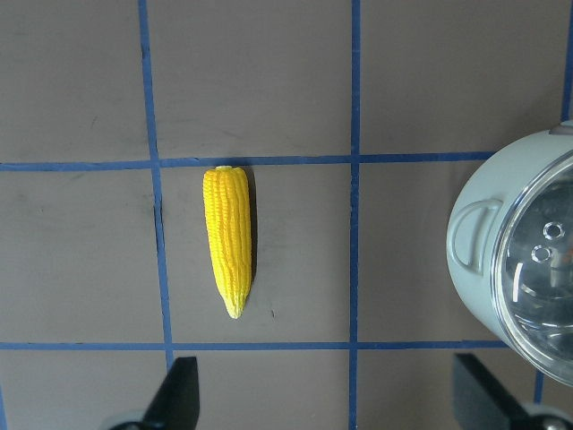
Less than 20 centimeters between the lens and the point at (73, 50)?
No

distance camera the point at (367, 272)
Approximately 51.2 centimeters

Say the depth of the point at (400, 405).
Approximately 54.2 centimeters

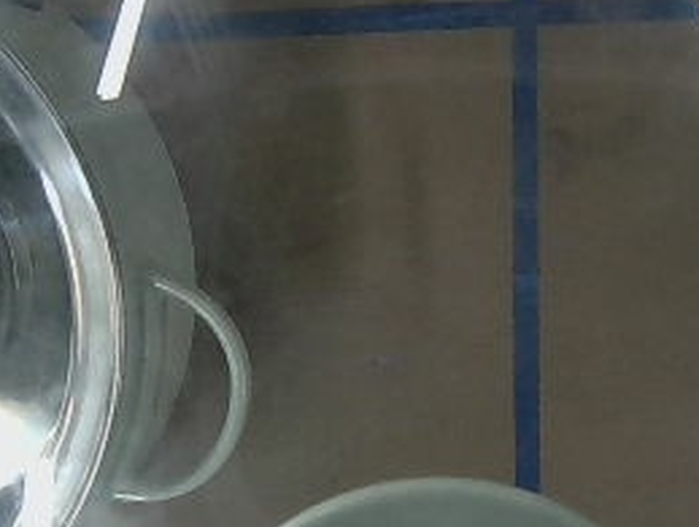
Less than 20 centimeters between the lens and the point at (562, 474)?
No

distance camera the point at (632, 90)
Approximately 39.8 centimeters

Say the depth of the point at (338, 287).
Approximately 43.0 centimeters

